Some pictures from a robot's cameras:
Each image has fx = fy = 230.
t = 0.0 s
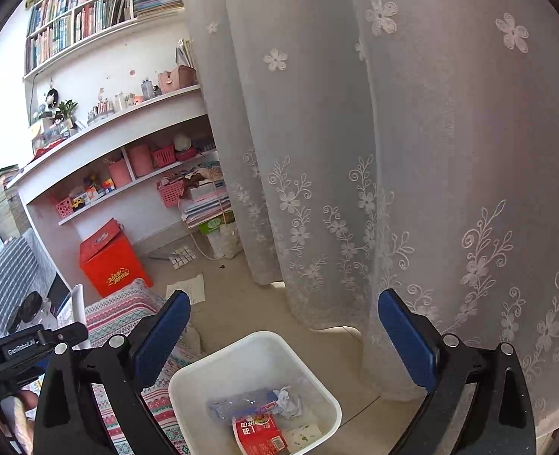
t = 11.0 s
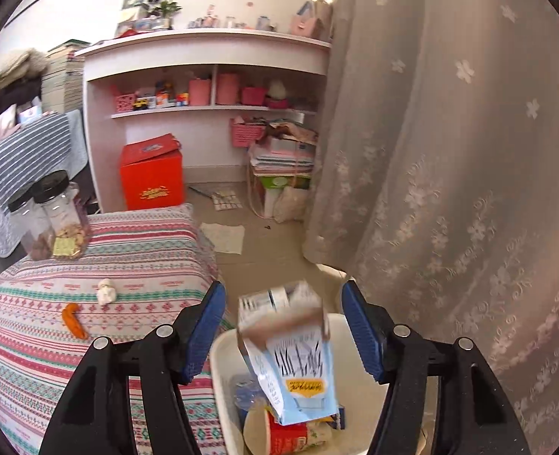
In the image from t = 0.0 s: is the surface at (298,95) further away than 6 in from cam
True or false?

True

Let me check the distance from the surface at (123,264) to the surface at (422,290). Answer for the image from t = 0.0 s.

About 41.0 in

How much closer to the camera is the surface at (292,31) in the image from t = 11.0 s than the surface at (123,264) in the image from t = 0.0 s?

11.1 in

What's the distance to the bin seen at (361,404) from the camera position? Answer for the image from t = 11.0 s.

About 10.9 in

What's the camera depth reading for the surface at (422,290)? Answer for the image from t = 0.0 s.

About 8.5 in

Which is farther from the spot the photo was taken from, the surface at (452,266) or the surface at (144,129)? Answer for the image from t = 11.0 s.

The surface at (144,129)

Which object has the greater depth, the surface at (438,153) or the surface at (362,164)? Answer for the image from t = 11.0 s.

The surface at (362,164)

